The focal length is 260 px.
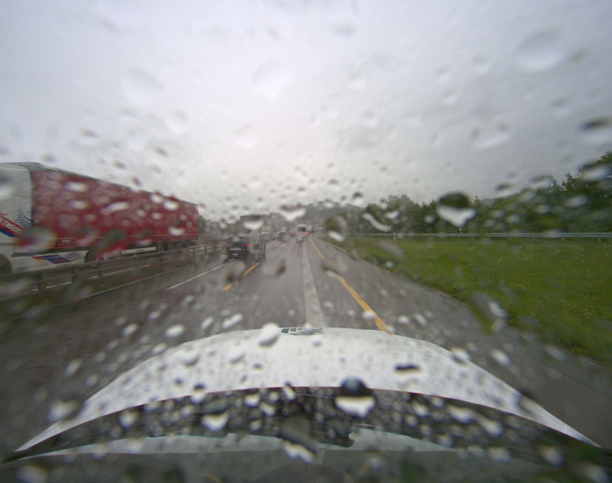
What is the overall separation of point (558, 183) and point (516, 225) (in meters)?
4.84

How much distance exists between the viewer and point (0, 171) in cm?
774

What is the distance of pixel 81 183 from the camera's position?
1046 cm

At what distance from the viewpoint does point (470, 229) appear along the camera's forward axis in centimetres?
3274

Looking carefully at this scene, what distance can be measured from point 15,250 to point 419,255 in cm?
1713

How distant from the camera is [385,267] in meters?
10.8

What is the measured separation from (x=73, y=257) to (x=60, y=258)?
2.01ft

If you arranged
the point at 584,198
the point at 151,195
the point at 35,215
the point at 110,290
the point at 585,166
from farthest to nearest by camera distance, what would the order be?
1. the point at 585,166
2. the point at 584,198
3. the point at 151,195
4. the point at 35,215
5. the point at 110,290

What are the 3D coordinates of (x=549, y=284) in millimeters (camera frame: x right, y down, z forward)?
(6351, 1080, 6985)

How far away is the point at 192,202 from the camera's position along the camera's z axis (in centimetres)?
2095

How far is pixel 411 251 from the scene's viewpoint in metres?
16.8

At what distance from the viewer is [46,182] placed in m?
9.09

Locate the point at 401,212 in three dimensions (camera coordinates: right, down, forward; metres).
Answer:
(18.29, -5.54, 50.21)

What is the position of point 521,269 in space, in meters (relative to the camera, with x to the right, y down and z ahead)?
(7.17, 0.92, 8.88)

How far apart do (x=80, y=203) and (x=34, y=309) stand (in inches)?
291

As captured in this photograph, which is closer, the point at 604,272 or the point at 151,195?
the point at 604,272

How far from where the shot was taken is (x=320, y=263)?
12076 millimetres

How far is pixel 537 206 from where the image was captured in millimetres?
25345

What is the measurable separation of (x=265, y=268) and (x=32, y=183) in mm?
8592

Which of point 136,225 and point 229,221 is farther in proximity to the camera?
point 136,225

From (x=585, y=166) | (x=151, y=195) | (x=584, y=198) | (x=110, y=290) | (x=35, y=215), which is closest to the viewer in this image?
(x=110, y=290)

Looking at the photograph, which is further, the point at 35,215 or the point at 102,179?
the point at 102,179

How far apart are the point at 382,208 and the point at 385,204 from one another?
1.70 m
